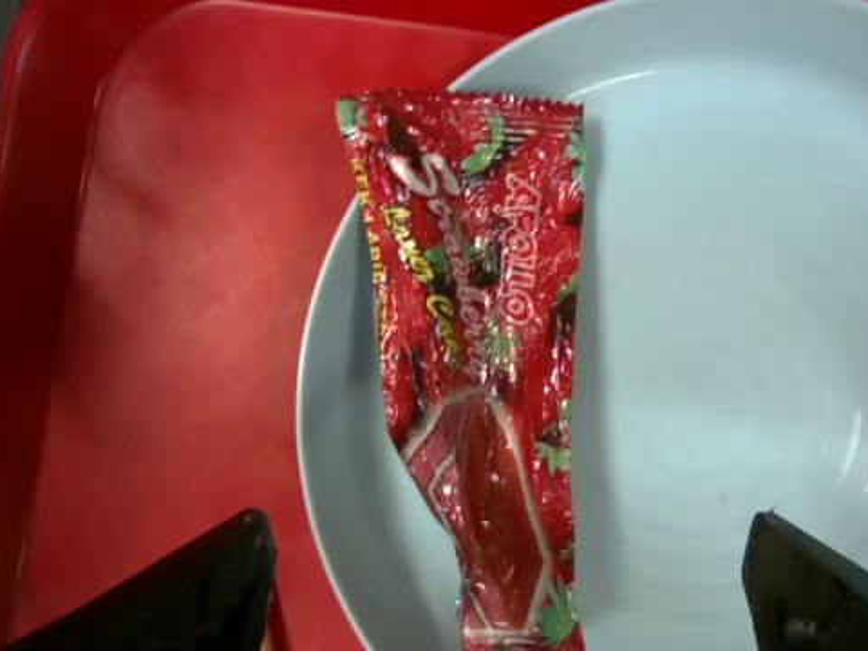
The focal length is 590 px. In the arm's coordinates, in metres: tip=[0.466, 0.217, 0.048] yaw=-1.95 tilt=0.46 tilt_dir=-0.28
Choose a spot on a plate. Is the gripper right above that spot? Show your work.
Plate: pixel (836, 301)
Spot straight below the gripper: (514, 488)
Offset right in the picture: about 0.074 m
Offset up in the picture: about 0.041 m
Picture right, in the arm's axes = (cos(yaw), sin(yaw)) = (cos(-1.95), sin(-1.95)) = (-0.370, -0.929)
Picture up, in the arm's axes = (-sin(yaw), cos(yaw)) = (0.929, -0.370)
Move = offset right * picture right + offset up * picture up = 0.074 * (-0.370, -0.929) + 0.041 * (0.929, -0.370) = (0.011, -0.084) m
Goal = tip + move = (0.466, 0.217) + (0.011, -0.084) = (0.477, 0.133) m
Length of the move = sqrt(0.011^2 + (-0.084)^2) = 0.085 m
Lined up (within 0.02 m)? 0.085 >= 0.02, so no
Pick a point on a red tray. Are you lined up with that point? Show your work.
Red tray: pixel (165, 183)
Spot straight below the gripper: (514, 488)
Offset right in the picture: about -0.093 m
Offset up in the picture: about 0.072 m
Picture right, in the arm's axes = (cos(yaw), sin(yaw)) = (cos(-1.95), sin(-1.95)) = (-0.370, -0.929)
Picture up, in the arm's axes = (-sin(yaw), cos(yaw)) = (0.929, -0.370)
Move = offset right * picture right + offset up * picture up = -0.093 * (-0.370, -0.929) + 0.072 * (0.929, -0.370) = (0.101, 0.060) m
Goal = tip + move = (0.466, 0.217) + (0.101, 0.060) = (0.567, 0.277) m
Length of the move = sqrt(0.101^2 + 0.060^2) = 0.117 m
Lined up (within 0.02 m)? 0.117 >= 0.02, so no
